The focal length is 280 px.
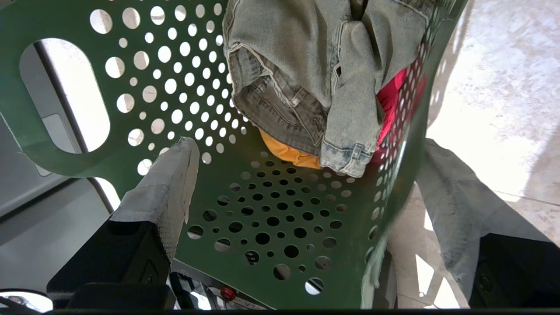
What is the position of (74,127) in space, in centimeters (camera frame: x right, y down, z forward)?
(-65.3, -10.3, 88.2)

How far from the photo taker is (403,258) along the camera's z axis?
0.616 m

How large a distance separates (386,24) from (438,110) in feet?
0.705

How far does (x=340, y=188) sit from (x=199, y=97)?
235 mm

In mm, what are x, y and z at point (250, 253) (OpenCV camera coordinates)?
(-37, 113, 337)

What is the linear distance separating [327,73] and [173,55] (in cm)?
17.9

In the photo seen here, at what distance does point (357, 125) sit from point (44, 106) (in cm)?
87.8

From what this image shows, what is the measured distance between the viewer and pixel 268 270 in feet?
1.037

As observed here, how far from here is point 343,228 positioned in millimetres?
362

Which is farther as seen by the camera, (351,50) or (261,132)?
(261,132)

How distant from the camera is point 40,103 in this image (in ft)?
2.501

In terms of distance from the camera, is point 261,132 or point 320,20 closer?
point 320,20

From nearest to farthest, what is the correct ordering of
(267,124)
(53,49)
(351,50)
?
(351,50) → (267,124) → (53,49)

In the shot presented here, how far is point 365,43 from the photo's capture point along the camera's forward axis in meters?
0.289

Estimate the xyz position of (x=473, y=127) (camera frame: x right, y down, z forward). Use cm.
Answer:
(29.2, -4.9, 42.6)

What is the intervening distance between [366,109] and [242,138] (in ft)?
0.706

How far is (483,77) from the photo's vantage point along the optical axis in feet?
1.270

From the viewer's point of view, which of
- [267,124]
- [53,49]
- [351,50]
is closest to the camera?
[351,50]

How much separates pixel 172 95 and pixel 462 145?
1.429ft

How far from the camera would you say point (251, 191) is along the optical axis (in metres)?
0.409

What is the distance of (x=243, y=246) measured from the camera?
339mm

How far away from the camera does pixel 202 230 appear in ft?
1.184

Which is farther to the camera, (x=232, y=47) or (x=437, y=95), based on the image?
(x=437, y=95)
